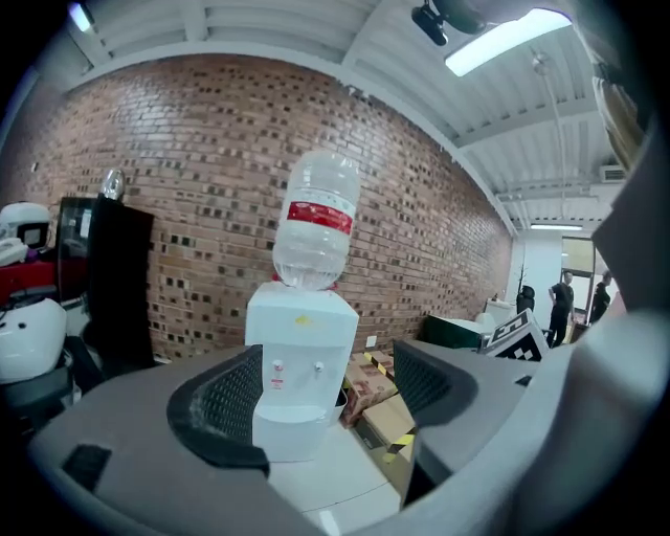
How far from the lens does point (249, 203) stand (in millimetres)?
779

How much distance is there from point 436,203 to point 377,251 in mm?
865

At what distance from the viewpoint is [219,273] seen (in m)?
0.762

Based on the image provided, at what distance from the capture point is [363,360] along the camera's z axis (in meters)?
1.034

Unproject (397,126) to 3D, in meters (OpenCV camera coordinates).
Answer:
(0.570, -1.238, 1.067)

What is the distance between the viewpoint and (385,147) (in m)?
1.044

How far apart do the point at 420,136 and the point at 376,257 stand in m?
1.329

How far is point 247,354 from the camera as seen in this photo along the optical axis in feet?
0.237

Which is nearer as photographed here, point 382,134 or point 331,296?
point 331,296

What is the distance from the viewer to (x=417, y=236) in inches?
49.22

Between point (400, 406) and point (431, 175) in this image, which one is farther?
point (431, 175)

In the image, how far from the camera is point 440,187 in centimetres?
132.4

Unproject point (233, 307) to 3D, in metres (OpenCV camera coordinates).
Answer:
(-0.568, 0.239, 0.808)

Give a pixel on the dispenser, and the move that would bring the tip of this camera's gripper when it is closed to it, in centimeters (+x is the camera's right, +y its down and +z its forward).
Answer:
[302,335], offset (-8.8, 12.8, 27.8)

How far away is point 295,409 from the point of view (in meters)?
0.419

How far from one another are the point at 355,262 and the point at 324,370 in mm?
737

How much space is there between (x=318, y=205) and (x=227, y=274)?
0.691 meters
